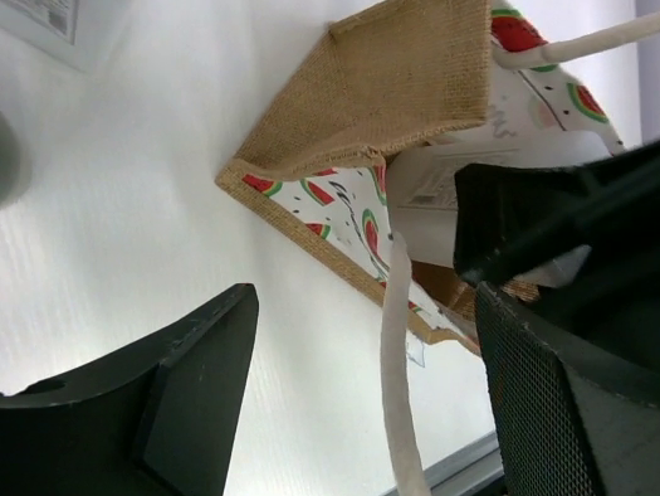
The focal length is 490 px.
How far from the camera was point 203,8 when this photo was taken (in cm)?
29.5

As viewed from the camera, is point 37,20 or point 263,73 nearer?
point 37,20

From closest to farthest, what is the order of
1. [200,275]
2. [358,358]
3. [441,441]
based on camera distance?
1. [200,275]
2. [358,358]
3. [441,441]

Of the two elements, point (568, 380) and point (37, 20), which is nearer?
point (568, 380)

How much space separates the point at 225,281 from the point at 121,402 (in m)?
0.249

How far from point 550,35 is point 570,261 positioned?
1.101 ft

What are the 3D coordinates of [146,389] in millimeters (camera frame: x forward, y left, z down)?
(81, 29, 23)

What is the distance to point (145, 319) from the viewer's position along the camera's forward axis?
0.298m

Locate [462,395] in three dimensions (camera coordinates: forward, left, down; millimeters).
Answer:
(430, -117, 130)

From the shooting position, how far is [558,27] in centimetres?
44.5

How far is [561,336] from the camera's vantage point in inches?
3.86

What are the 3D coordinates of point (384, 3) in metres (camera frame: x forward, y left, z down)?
(0.264, -0.030, -0.135)

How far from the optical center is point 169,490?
90 mm

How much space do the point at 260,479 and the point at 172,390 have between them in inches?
11.35

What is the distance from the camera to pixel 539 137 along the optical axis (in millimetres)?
267

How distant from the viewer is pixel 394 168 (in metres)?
0.353

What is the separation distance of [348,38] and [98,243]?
19.6cm

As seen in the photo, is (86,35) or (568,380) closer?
(568,380)

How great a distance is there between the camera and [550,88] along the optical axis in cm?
25.2

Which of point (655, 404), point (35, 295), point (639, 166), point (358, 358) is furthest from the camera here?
point (358, 358)

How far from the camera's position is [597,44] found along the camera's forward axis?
0.203 metres

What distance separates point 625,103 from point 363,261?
38.2 cm

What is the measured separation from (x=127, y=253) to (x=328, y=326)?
14.5 cm
